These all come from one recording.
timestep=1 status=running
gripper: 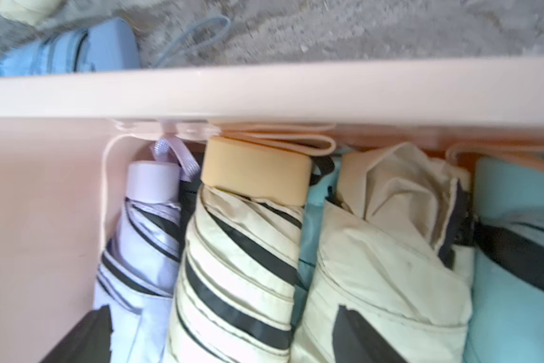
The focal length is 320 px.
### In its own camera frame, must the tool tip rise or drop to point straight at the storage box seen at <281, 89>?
Up.

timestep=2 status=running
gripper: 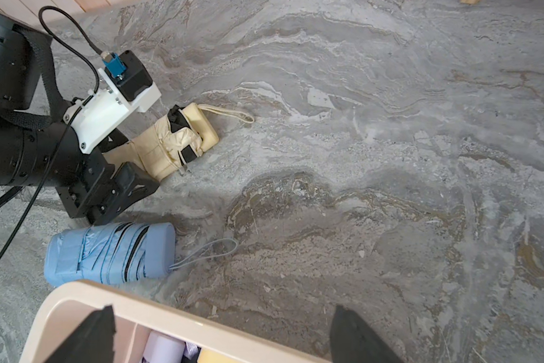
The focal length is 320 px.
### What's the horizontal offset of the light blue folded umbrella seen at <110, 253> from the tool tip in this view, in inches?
5.0 inches left.

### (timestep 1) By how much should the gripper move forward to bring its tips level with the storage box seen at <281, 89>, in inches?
0.3 inches.

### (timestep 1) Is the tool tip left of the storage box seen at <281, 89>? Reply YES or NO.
YES.

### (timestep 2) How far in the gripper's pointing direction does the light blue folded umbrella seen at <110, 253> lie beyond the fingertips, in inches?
8.0 inches.

